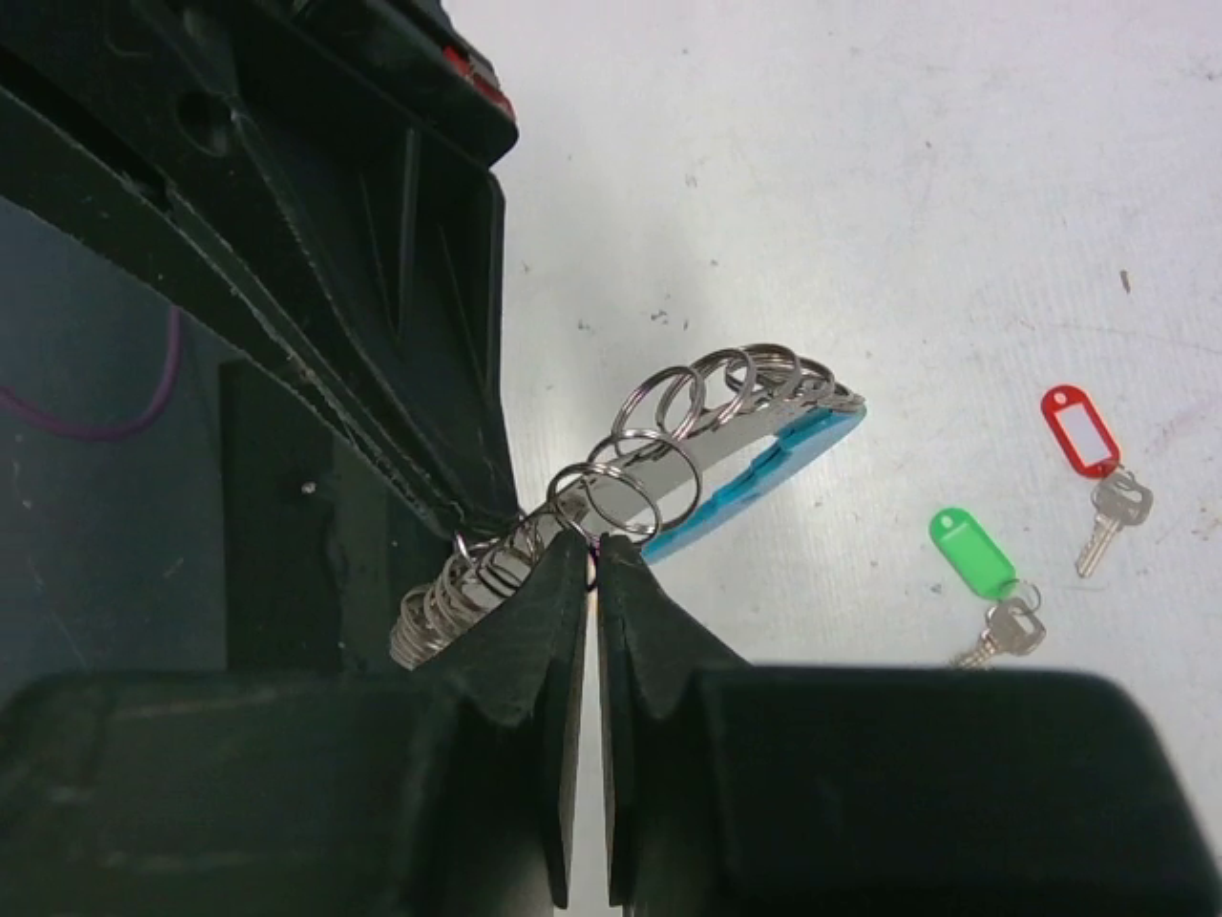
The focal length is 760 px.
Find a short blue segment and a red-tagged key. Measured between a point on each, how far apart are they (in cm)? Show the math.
Short blue segment: at (812, 434), depth ≈ 16.8 cm
Red-tagged key: at (1083, 438), depth ≈ 36.5 cm
Offset across the image ≈ 18.8 cm
Depth offset = 36.5 - 16.8 = 19.7 cm
Total distance = √(offset across the image² + depth offset²) = √(18.8² + 19.7²) = 27.2 cm
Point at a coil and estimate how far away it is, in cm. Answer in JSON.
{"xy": [478, 583], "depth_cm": 14.6}
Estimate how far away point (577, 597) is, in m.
0.111
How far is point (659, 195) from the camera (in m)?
0.431
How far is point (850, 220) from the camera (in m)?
0.409
